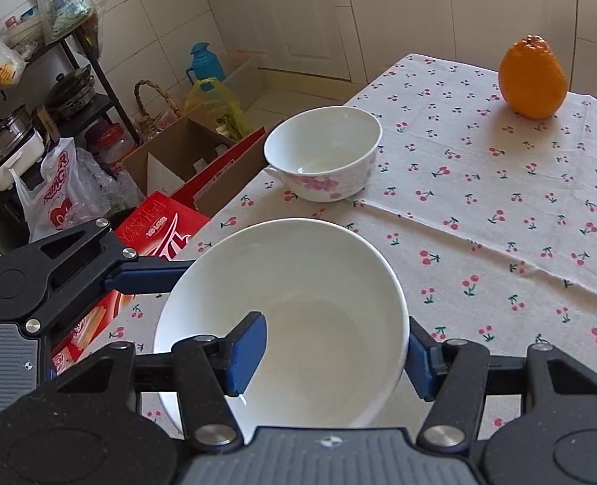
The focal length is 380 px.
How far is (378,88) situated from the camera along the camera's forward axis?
0.479m

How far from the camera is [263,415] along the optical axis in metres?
0.151

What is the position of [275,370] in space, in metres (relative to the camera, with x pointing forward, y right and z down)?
(0.164, -0.011, 0.056)

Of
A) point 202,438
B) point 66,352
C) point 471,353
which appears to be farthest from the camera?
point 66,352

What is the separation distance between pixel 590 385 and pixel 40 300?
0.197 meters

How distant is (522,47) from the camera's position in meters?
0.319

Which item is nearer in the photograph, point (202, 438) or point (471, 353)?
point (202, 438)

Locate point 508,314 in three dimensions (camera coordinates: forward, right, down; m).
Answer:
(0.246, 0.149, 0.053)

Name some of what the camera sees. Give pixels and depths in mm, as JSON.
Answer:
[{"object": "table", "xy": [552, 241], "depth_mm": 267}]

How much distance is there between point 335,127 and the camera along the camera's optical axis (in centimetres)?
38.1

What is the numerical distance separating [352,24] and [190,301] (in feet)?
4.399

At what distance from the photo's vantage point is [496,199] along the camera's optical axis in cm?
31.5

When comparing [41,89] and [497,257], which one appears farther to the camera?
[41,89]

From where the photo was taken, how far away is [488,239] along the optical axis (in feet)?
0.953

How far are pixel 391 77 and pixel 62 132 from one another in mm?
1262

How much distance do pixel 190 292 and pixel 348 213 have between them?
0.211m

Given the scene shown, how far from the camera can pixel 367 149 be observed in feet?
1.162

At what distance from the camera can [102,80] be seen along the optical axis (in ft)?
3.808
